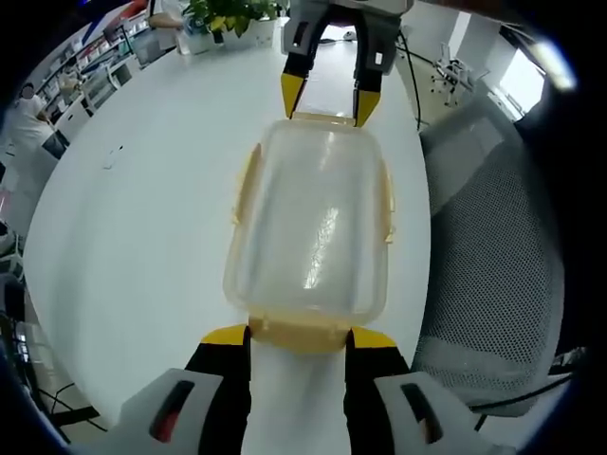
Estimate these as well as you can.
How far does the round white table near 142,218 lie from the point of view of this shot, in m? Number only. 0.219
Estimate how far from the lens the spot at 464,245 is. Give it in m. Number only. 0.205
Can you measure the round white table near 142,218 to the spot at 142,227, in m? Number only. 0.014
Figure out whether the spot at 152,311 or the spot at 142,227 is nearer the camera. spot at 152,311
